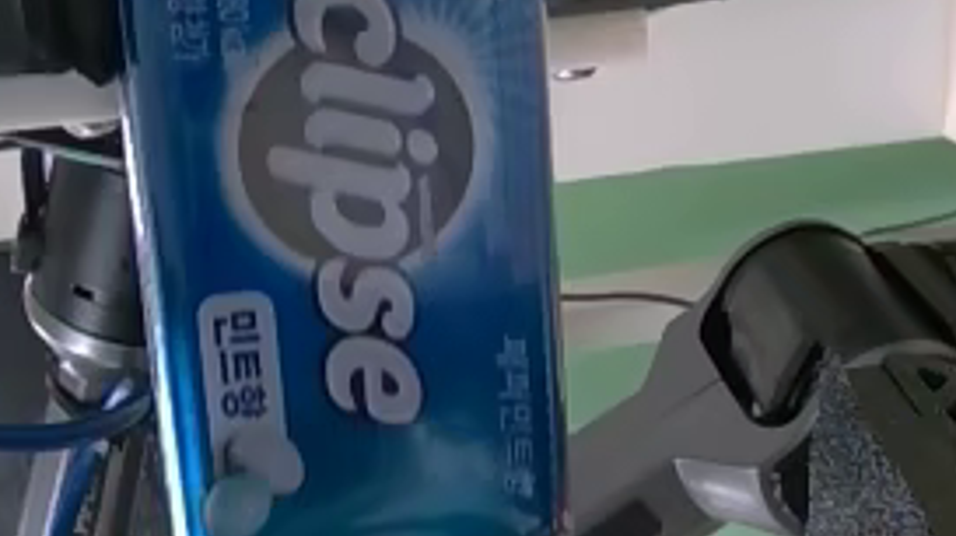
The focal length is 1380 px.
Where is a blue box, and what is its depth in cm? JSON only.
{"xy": [341, 155], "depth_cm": 12.4}
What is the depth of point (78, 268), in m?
0.377
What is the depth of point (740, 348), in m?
0.464
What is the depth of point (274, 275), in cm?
12.5
